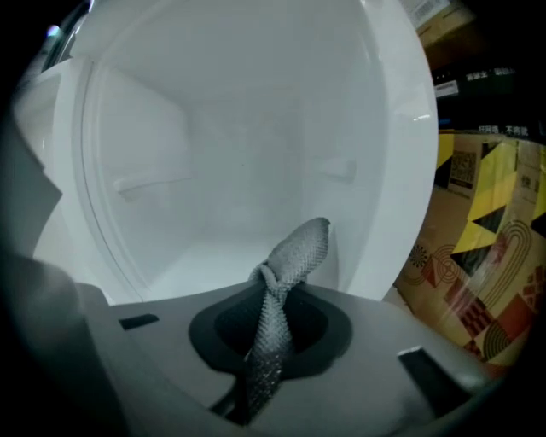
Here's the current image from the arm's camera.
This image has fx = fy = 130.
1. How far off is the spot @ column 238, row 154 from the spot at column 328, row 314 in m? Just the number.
0.223
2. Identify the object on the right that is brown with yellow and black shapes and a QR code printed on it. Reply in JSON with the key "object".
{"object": "cardboard box"}
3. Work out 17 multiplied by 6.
It's 102.
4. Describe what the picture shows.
A wrist or gripper camera looks into an empty-looking white compartment, with a grey knotted fabric item at the gripper in front and printed cardboard boxes to the right.
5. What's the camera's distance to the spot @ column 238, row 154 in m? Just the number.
0.193
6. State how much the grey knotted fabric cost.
Can't tell from the photo.
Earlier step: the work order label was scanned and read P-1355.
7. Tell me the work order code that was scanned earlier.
The scanned work order code was P-1355.
